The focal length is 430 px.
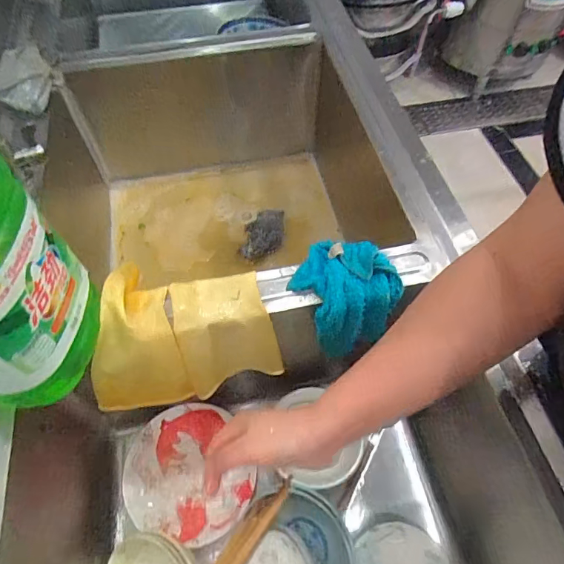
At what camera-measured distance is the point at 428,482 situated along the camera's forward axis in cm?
67.2

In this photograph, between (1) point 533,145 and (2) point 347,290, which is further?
(1) point 533,145

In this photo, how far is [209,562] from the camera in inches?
24.12

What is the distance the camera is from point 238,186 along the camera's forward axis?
99.8 cm

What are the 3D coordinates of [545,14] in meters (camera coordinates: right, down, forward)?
(1.048, -1.064, 1.703)

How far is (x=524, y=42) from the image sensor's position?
1.822m

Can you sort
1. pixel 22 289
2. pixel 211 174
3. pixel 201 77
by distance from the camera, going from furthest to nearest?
pixel 211 174
pixel 201 77
pixel 22 289

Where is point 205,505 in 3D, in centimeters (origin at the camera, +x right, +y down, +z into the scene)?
(-11.6, 33.9, 65.2)

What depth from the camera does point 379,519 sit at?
63.3 cm

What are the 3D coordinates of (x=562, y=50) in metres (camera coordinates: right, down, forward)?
(1.268, -1.045, 1.937)

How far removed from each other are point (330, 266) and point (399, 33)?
170.4 centimetres

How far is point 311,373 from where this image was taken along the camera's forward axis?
2.391 ft

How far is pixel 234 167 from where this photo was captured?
40.36 inches

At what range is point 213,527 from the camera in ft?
2.040

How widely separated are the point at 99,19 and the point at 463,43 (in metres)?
1.613

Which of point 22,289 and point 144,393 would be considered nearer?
point 22,289

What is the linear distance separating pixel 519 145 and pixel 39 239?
1963 mm

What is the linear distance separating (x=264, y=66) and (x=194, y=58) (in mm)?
152

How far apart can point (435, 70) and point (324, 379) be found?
1.913 meters

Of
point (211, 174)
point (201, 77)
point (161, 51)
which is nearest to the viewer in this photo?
point (161, 51)

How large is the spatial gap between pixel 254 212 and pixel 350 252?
1.518ft

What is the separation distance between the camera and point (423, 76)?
6.819 feet

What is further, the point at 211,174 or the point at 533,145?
the point at 533,145
